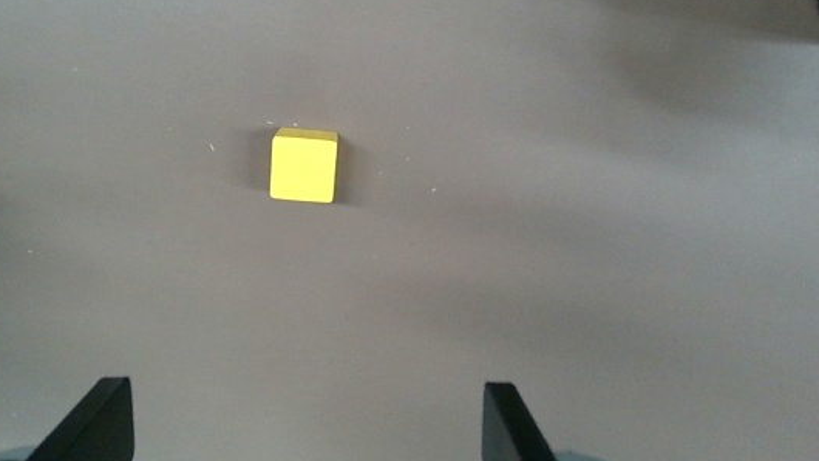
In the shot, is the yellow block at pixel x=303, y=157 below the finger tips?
No.

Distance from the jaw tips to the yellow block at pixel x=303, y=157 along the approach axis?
I'd say 30.6 centimeters.

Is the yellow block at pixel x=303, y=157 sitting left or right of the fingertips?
Looks like left.

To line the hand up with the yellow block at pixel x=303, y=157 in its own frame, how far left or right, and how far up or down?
You'd move 2.5 centimeters left and 4.1 centimeters up.

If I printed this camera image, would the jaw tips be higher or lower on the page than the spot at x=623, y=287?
In the camera image, the jaw tips appear lower than the spot at x=623, y=287.

